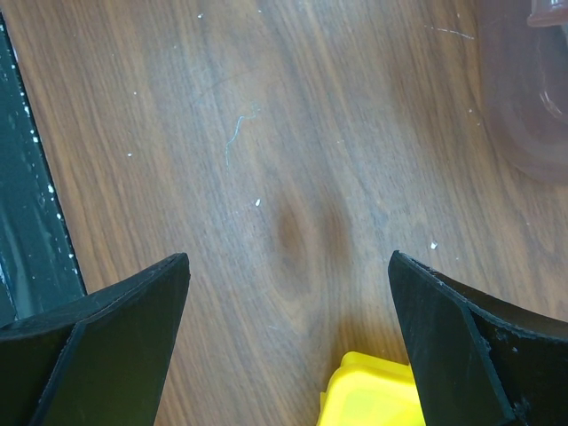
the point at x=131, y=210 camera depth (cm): 28.3
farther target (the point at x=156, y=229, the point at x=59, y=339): point at x=156, y=229
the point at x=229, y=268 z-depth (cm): 28.1
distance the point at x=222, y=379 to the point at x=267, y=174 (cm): 17.4
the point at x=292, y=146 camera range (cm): 27.1
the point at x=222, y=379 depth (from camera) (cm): 28.9
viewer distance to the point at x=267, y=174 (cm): 27.3
